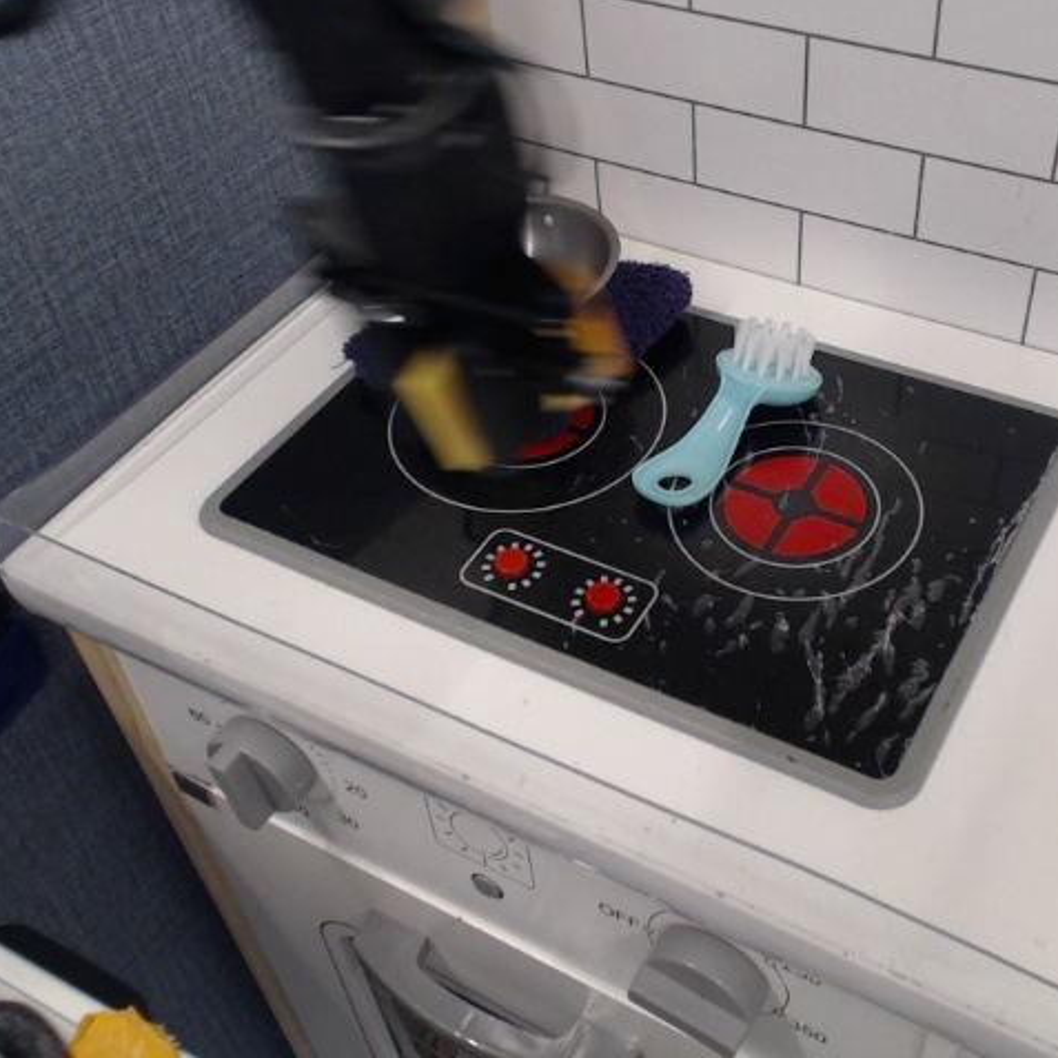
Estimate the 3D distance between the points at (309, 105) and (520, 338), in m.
0.08
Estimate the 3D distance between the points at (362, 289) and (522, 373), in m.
0.06
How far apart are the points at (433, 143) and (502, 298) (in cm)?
4.1
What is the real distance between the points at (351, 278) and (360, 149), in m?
0.08
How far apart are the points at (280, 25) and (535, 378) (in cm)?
10.8
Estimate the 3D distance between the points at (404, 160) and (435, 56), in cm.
2.6
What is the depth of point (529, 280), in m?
0.34
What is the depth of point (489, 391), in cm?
36.4
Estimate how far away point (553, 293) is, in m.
0.34
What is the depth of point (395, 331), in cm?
37.8
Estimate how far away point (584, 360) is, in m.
0.35
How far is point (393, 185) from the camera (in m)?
0.33
